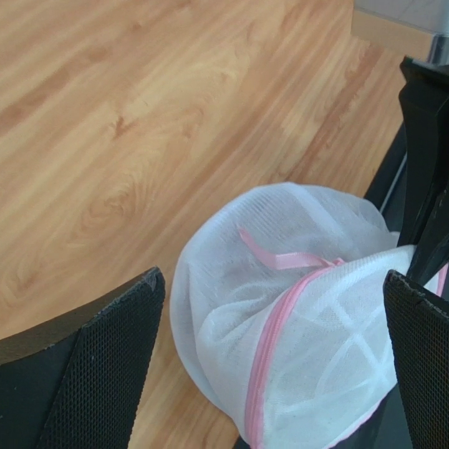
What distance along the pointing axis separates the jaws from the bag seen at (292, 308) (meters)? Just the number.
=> 0.016
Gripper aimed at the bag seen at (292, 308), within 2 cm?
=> no
